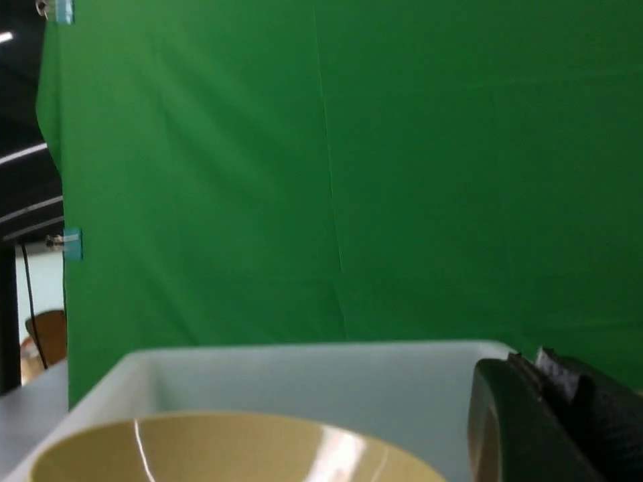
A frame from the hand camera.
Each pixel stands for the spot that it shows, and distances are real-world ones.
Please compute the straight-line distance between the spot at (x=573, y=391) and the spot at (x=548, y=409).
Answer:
It comes to 0.8 centimeters.
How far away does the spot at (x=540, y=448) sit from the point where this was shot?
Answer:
I'd say 8.6 centimeters.
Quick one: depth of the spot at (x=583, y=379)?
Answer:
Estimated at 10.4 centimeters.
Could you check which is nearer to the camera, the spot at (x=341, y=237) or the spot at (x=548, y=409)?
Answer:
The spot at (x=548, y=409) is in front.
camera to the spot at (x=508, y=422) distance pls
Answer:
It's about 9.3 centimeters away.
